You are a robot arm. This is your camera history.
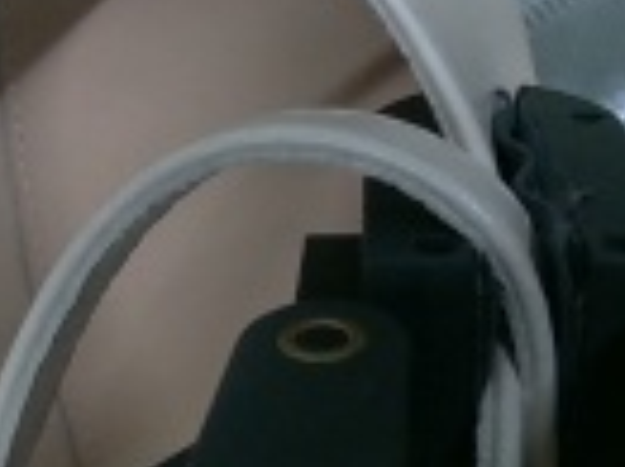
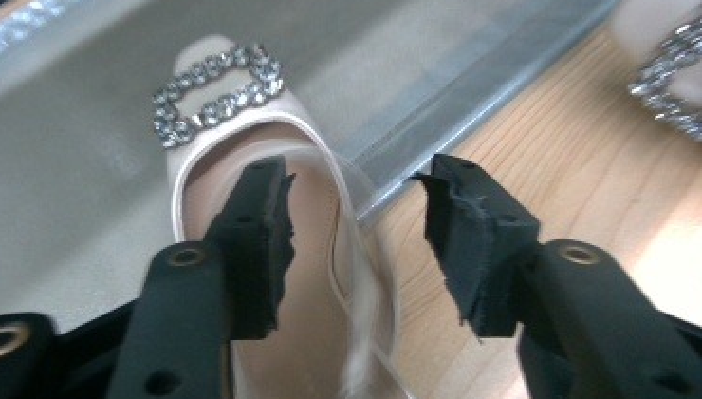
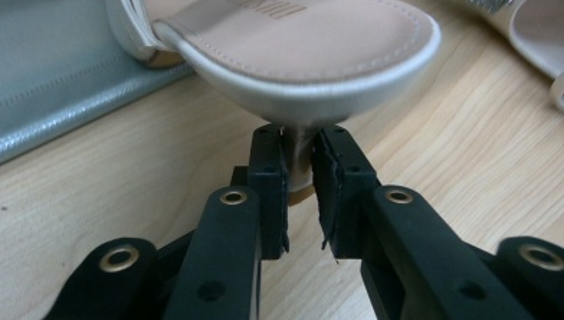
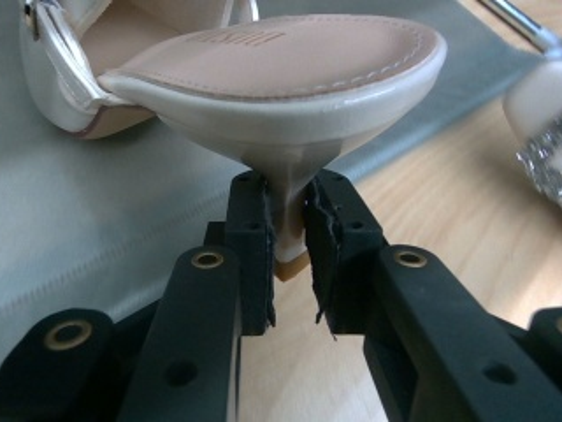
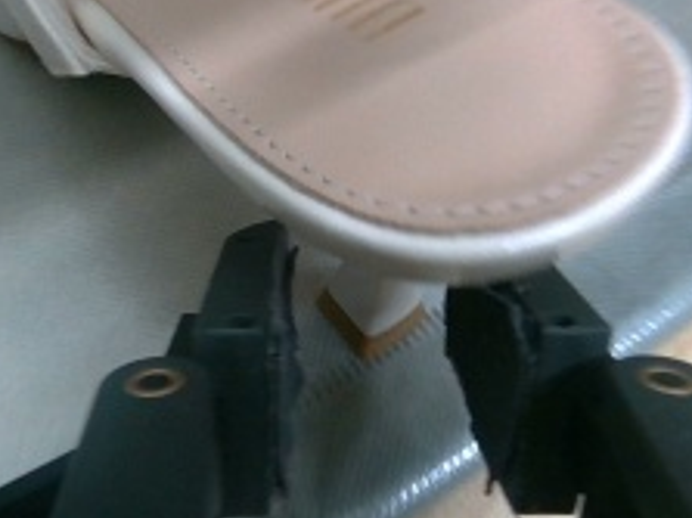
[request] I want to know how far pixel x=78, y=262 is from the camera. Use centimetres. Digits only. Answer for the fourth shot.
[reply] 14.3
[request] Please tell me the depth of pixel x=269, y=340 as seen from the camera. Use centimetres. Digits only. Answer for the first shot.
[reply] 7.9
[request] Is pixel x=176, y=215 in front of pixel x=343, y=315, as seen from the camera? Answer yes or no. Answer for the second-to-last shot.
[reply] No.
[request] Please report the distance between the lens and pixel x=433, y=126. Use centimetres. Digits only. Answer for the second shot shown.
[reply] 21.1
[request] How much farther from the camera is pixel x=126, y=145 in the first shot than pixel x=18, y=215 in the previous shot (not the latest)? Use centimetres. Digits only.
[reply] 3.1
